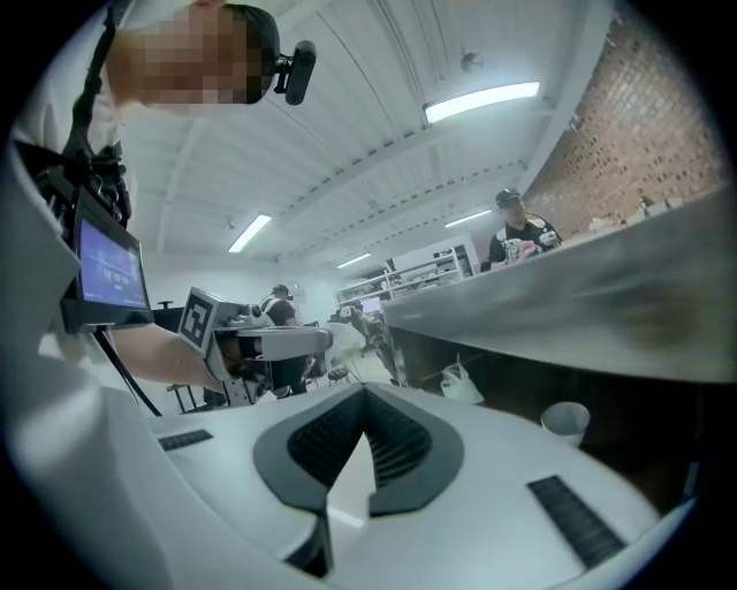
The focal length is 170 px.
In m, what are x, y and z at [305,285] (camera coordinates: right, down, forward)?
(-1.524, -0.250, 4.160)

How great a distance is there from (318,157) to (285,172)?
0.455 metres

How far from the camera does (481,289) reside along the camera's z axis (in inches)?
5.65

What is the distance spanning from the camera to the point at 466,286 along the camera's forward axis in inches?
6.45

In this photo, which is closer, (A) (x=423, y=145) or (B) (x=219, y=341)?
(B) (x=219, y=341)

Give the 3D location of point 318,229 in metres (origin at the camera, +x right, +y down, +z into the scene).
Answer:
(-1.006, -1.340, 3.380)

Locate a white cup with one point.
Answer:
(564, 422)

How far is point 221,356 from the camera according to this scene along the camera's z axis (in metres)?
0.145

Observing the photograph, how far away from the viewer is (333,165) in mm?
1873

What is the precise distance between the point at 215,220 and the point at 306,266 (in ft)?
7.885

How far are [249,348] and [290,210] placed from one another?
2.983m

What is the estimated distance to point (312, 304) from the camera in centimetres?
411.9

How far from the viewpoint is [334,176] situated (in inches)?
82.27

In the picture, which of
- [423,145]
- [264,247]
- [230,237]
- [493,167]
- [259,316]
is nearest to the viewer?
[259,316]

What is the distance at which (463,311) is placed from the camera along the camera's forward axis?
0.178 metres

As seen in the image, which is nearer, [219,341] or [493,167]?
[219,341]

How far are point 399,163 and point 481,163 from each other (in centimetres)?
141.6

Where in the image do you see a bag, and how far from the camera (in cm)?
[461,384], 37.3 cm

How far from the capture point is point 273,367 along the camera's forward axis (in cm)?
17.4
